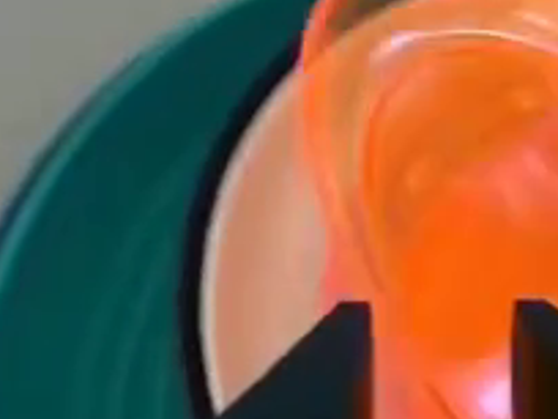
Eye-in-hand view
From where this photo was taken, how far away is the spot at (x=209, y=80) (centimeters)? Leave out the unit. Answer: 21
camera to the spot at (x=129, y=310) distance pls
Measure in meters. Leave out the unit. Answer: 0.18
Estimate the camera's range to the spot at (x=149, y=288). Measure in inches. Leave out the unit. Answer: 7
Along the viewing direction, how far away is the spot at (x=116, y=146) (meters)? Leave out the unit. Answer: 0.20
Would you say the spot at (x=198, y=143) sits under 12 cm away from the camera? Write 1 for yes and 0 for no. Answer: 0
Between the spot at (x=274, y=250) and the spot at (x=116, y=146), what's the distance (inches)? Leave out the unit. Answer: 2
